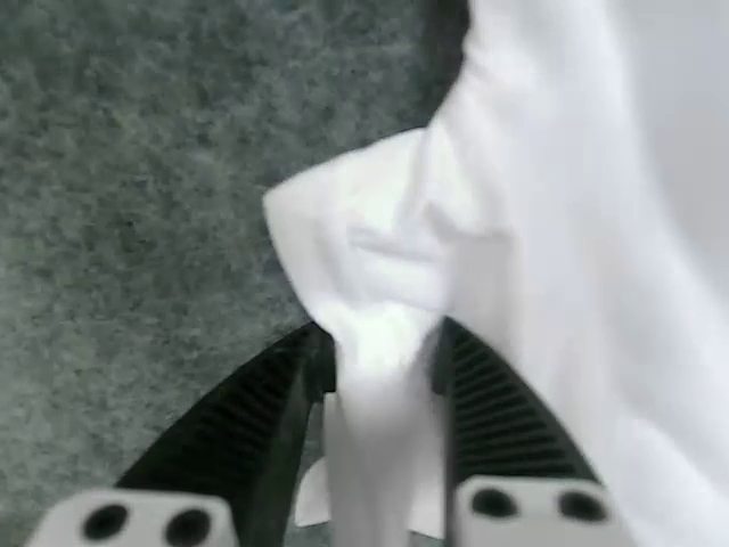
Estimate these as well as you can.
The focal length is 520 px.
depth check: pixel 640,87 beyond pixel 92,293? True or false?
False.

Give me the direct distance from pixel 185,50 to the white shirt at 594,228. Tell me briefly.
~8.7 cm

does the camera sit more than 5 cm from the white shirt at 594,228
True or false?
True.

